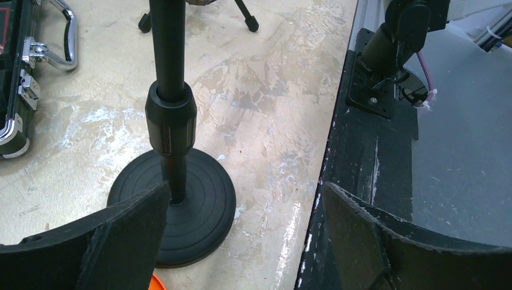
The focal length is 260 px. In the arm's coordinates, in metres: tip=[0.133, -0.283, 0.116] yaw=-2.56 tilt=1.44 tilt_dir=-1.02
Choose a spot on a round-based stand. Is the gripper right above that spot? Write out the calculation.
Round-based stand: pixel (200, 217)
Going straight down, the gripper lands at: (225, 234)
Offset right in the image ≈ -0.023 m
Offset up in the image ≈ 0.010 m
Image right, in the arm's axes = (cos(yaw), sin(yaw)) = (cos(-2.56), sin(-2.56)) = (-0.836, -0.549)
Image up, in the arm's axes = (-sin(yaw), cos(yaw)) = (0.549, -0.836)
Move = offset right × image right + offset up × image up = -0.023 × (-0.836, -0.549) + 0.010 × (0.549, -0.836) = (0.025, 0.004) m
Target = tip + move = (0.133, -0.283) + (0.025, 0.004) = (0.158, -0.279) m
Length of the move = √(0.025² + 0.004²) = 0.025 m
Lined up (within 0.02 m)? 0.025 ≥ 0.02, so no
